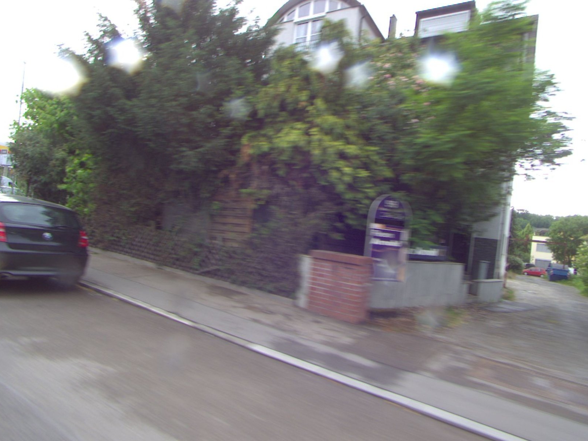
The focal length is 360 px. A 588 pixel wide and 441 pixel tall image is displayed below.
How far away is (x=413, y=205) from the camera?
25.0 ft

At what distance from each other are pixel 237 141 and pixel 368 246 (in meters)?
3.77

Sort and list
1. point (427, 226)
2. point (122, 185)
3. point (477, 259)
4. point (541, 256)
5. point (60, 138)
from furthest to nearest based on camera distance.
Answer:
point (541, 256), point (477, 259), point (60, 138), point (122, 185), point (427, 226)

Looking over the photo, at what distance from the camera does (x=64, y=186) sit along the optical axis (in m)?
11.3

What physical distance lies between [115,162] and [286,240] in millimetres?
5830

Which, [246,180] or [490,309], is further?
[490,309]

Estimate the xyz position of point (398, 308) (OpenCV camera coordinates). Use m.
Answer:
(2.54, 2.04, 8.63)

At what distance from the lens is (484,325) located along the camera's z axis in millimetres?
8141

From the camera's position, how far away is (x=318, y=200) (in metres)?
6.86

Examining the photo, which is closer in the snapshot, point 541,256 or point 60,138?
point 60,138

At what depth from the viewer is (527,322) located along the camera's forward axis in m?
9.80

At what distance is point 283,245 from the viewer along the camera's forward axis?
22.3ft

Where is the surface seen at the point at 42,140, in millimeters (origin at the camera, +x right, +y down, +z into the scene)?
(-8056, -2474, 12076)

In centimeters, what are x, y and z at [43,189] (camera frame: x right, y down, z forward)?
(-833, -100, 1251)

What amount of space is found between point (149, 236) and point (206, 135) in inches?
122

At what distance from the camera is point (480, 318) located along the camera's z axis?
9.30 meters

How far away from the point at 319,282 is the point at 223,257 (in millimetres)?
2294

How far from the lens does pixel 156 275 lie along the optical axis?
7906 mm

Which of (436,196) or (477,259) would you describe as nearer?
(436,196)

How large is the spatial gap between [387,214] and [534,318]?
24.8 ft

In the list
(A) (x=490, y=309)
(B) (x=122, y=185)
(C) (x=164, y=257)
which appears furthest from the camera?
(A) (x=490, y=309)

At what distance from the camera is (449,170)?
651 cm

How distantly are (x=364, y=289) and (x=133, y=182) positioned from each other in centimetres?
678
